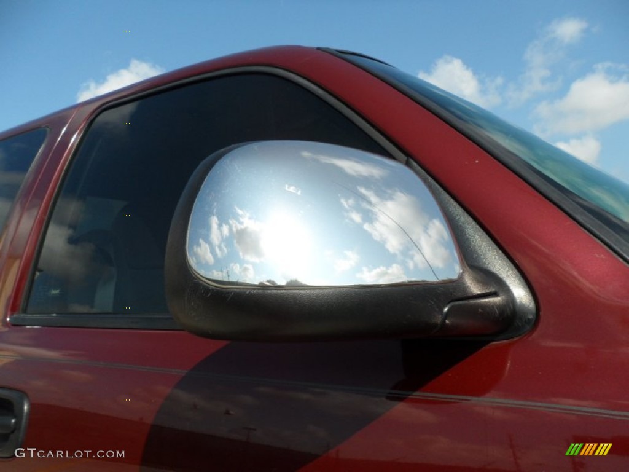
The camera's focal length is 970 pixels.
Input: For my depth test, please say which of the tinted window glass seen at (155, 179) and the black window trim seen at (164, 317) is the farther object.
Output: The tinted window glass.
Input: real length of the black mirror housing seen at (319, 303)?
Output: 312mm.
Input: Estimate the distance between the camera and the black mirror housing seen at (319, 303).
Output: 800mm.
